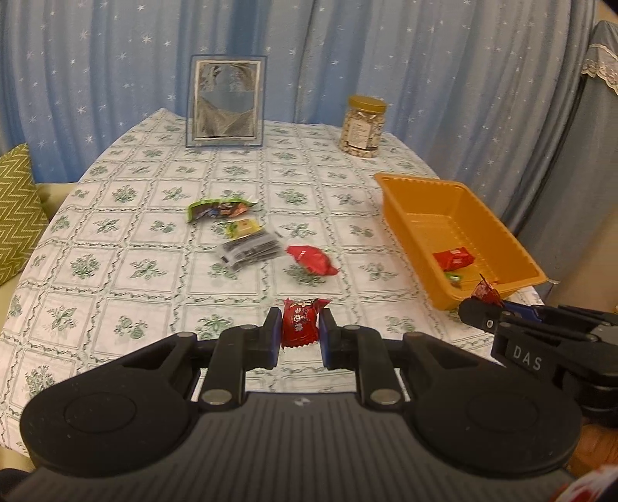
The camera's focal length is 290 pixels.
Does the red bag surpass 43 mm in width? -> No.
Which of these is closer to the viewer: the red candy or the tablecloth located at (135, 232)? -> The red candy.
